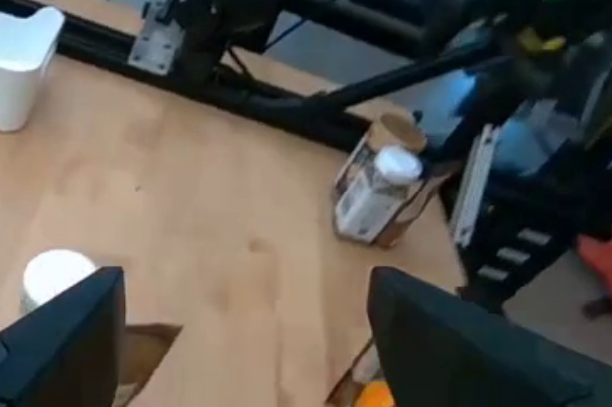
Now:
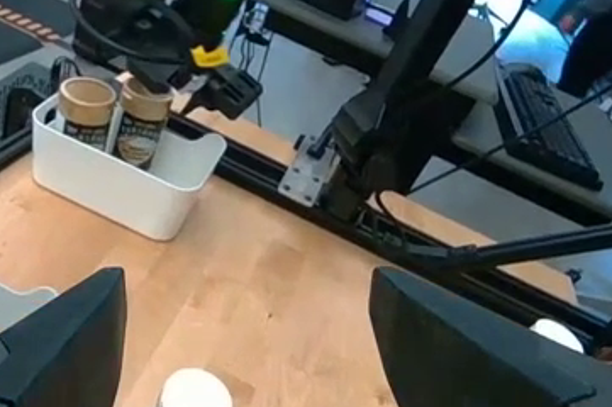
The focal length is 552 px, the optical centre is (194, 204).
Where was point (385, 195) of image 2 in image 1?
[242, 55]
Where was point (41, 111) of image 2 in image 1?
out of view
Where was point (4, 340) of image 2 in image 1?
on the gripper
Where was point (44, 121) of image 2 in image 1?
out of view
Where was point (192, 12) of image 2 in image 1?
out of view
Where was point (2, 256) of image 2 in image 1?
out of view
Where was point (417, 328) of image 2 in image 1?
on the gripper
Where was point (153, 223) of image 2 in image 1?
out of view
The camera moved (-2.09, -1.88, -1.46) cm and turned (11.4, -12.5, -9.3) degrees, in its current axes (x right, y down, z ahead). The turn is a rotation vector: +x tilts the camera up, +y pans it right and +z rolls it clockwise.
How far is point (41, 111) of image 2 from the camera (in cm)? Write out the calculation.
Same point in image 1: out of view, so can't triangulate
Depth ≈ 58.9 cm
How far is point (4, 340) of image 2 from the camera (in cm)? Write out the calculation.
Same point in image 1: it moves with the camera, so can't triangulate
Depth ≈ 7.4 cm
